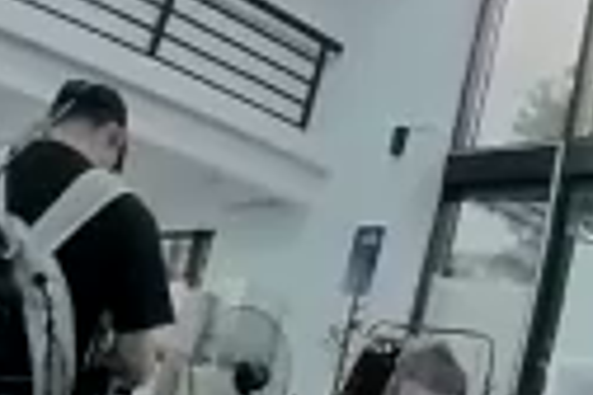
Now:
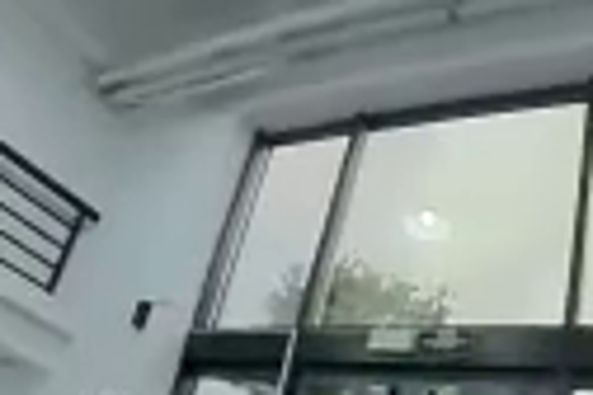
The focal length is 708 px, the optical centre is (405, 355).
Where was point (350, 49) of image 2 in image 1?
out of view
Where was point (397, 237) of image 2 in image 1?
out of view
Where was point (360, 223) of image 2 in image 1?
out of view
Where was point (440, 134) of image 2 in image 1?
out of view
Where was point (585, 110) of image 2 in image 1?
out of view
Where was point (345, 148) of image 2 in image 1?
out of view
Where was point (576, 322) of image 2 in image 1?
out of view
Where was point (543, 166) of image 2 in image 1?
out of view
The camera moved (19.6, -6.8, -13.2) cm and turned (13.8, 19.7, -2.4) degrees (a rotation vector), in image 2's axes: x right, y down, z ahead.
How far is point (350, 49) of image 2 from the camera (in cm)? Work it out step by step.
Same point in image 1: out of view, so can't triangulate
Depth by eye ≈ 461.2 cm
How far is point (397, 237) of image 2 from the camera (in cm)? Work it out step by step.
Same point in image 1: out of view, so can't triangulate
Depth by eye ≈ 436.4 cm
